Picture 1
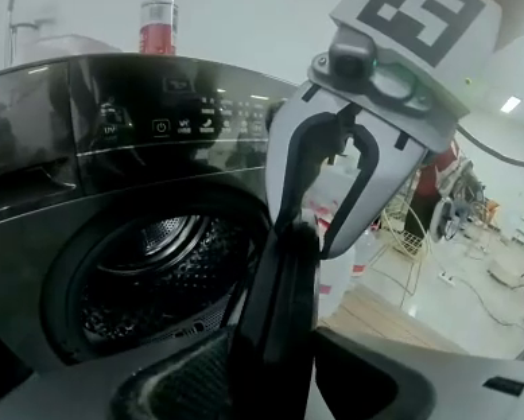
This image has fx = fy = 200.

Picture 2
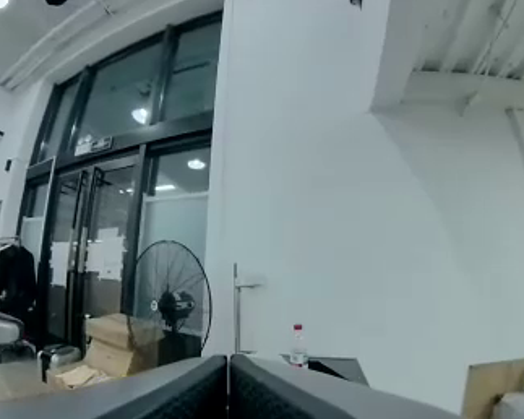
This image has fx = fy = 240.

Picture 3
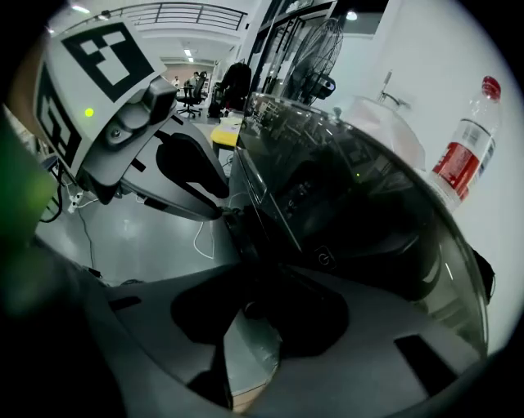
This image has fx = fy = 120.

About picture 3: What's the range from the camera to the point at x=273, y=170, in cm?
13.2 cm

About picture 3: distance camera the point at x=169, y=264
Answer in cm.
68.4 cm

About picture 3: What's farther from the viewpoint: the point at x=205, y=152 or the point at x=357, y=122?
the point at x=357, y=122

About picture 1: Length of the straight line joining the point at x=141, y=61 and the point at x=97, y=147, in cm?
9.4 cm

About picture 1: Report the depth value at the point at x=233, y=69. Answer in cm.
23.5 cm

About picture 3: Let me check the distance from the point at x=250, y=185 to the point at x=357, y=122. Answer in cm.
23.1 cm

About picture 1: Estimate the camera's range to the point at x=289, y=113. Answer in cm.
14.3 cm

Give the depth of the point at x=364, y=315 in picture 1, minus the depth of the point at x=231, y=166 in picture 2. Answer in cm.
-70.4 cm

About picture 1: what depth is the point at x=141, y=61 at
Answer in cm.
16.5 cm

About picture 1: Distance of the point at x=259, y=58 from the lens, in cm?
103.4 cm

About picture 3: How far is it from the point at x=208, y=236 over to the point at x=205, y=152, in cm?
89.3 cm

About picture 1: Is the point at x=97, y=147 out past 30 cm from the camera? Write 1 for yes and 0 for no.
0

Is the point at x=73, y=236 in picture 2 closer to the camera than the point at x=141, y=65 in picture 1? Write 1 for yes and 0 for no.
0

